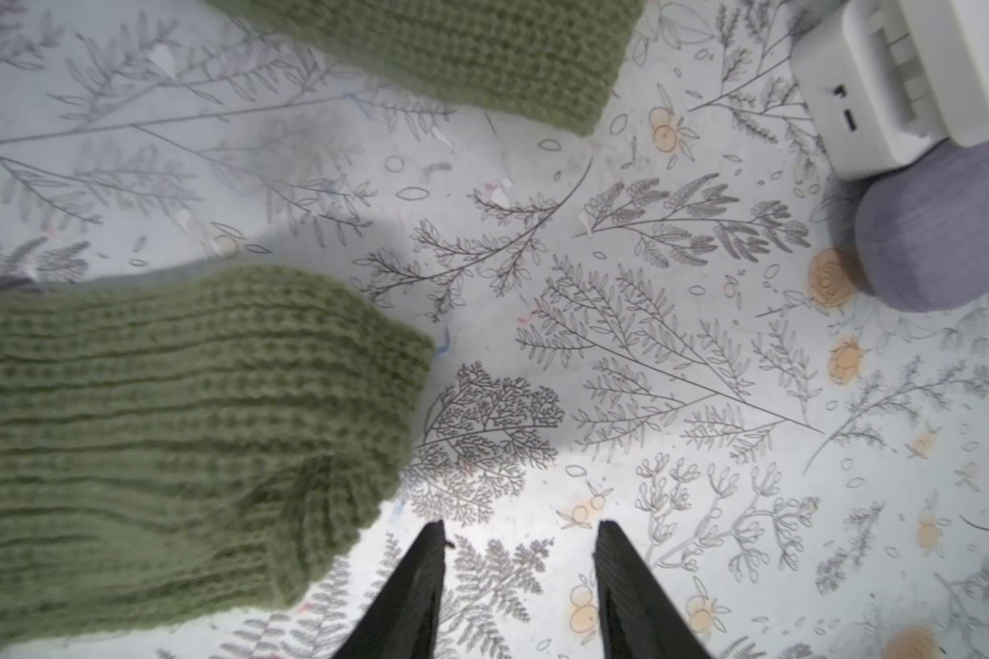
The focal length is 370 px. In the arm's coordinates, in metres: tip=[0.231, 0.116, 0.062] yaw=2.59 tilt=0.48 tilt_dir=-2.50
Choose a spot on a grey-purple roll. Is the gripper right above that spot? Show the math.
Grey-purple roll: pixel (958, 229)
Spot straight below the gripper: (496, 464)
Offset right in the image ≈ 0.179 m
Offset up in the image ≈ 0.089 m
Image right, in the arm's axes = (cos(yaw), sin(yaw)) = (cos(2.59), sin(2.59)) = (-0.852, 0.524)
Image up, in the arm's axes = (-sin(yaw), cos(yaw)) = (-0.524, -0.852)
Move = offset right × image right + offset up × image up = 0.179 × (-0.852, 0.524) + 0.089 × (-0.524, -0.852) = (-0.199, 0.018) m
Target = tip + move = (0.231, 0.116) + (-0.199, 0.018) = (0.032, 0.134) m
Length of the move = √((-0.199)² + 0.018²) = 0.200 m
Lined up (within 0.02 m)? 0.200 ≥ 0.02, so no
